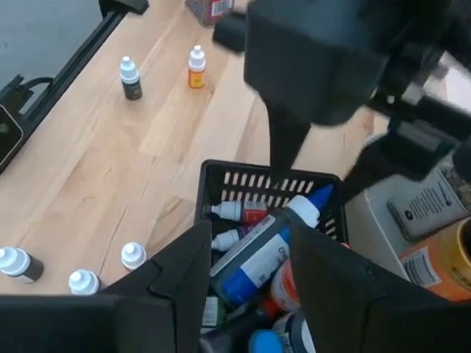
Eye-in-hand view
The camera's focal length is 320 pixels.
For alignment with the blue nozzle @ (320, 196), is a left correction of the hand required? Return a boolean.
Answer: false
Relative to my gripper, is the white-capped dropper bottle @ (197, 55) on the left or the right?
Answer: Looks like left.
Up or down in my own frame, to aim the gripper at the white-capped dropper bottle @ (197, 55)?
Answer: Move up.
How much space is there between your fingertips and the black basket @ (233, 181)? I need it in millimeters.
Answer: I estimate 151mm.
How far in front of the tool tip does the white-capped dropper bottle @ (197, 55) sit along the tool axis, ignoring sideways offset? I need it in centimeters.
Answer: Roughly 25.7cm ahead of the tips.
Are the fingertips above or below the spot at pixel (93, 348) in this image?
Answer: The fingertips appear above the spot at pixel (93, 348) in the image.
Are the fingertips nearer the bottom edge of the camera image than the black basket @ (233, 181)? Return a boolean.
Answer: True.
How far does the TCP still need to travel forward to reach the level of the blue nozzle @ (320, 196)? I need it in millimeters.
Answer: The blue nozzle @ (320, 196): 130mm.
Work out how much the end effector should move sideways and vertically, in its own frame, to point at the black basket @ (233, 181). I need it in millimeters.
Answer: The gripper should go 6mm to the left and 38mm down.
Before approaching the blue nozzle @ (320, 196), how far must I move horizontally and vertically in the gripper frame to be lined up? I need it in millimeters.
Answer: To center the blue nozzle @ (320, 196) on the tool axis, the gripper moves 61mm to the right and 44mm down.
